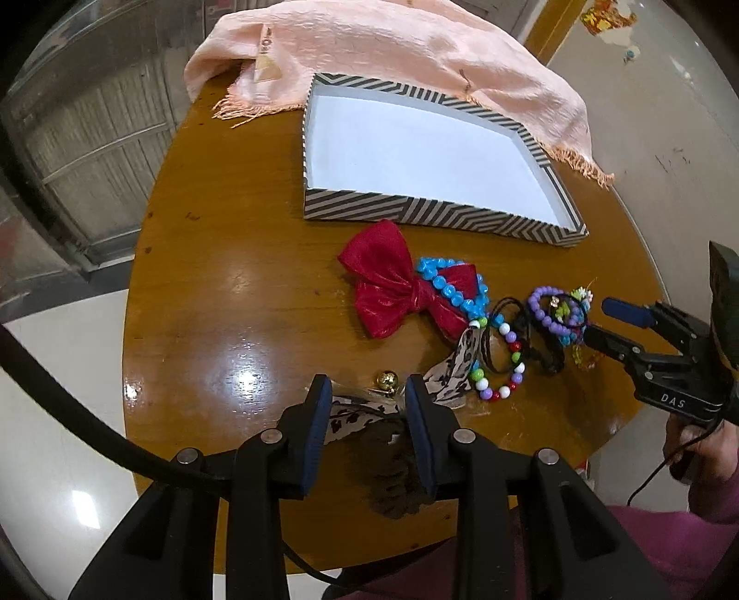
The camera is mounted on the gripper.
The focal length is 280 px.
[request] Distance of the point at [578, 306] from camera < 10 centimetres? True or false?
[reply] false
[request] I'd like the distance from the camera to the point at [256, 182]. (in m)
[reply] ~0.227 metres
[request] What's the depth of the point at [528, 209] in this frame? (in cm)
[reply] ~29.8 centimetres
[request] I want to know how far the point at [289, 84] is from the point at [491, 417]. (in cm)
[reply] ~44.1 centimetres
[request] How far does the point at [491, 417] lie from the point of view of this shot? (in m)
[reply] ~0.195 metres
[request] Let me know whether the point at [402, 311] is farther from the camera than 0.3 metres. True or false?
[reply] false
